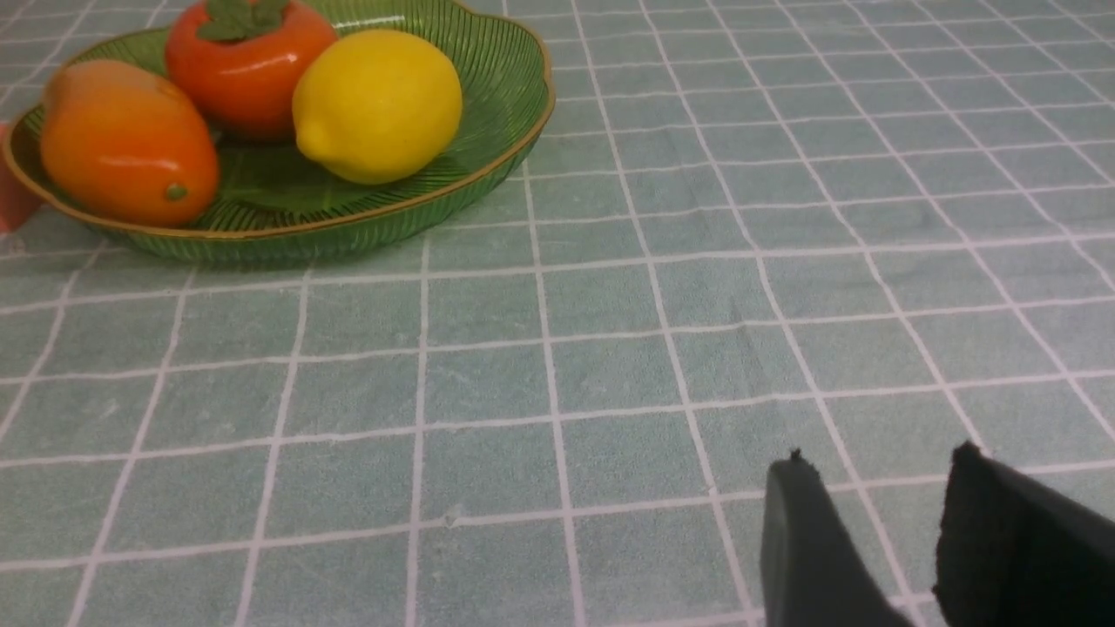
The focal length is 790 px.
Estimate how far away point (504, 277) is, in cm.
34.0
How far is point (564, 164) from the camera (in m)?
0.409
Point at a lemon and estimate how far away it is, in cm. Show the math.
Pixel: (377, 103)
Edge pixels: (337, 174), (419, 38)
Span in the image = sqrt((419 - 337)^2 + (174 - 38)^2) = 159 px
Actual span: about 7.5 cm
Distance = focal length * actual span / span in the image = 790 * 7.5 / 159 = 37.3 cm
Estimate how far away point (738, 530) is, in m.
0.247
